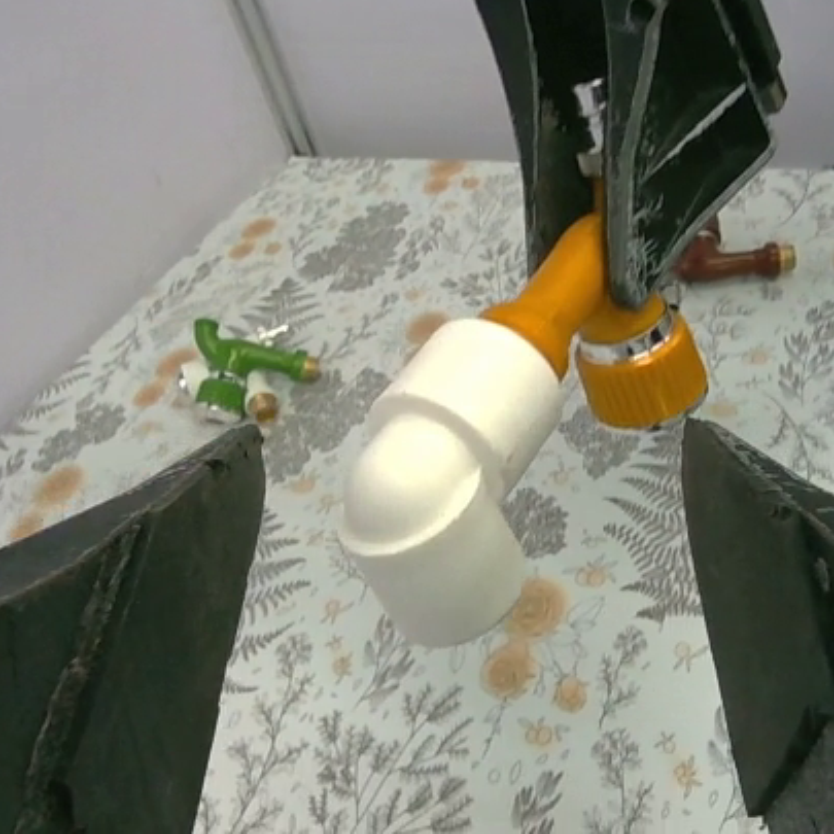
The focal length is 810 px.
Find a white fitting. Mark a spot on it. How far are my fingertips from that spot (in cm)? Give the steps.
Where the fingertips would meet: at (472, 449), depth ≈ 14.9 cm
White fitting: at (468, 412), depth ≈ 16.7 cm
Forward = object depth - fingertip depth = 16.7 - 14.9 = 1.8 cm
Right of the fingertips ≈ -0.1 cm
Down from the fingertips ≈ -0.5 cm
Straight-line distance = √(forward² + right² + down²) = √(1.8² + (-0.1)² + (-0.5)²) = 1.9 cm
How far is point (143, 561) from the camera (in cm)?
9.5
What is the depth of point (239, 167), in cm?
96.3
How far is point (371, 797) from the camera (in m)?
0.415
